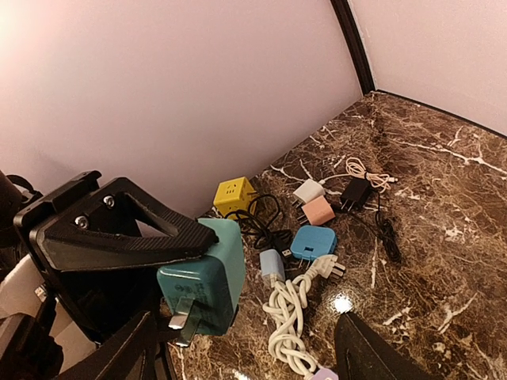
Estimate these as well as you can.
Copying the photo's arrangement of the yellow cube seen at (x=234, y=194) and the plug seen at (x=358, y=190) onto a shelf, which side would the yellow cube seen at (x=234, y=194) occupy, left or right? left
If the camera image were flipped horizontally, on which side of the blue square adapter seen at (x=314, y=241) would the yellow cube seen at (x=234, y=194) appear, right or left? right
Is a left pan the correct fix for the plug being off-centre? no
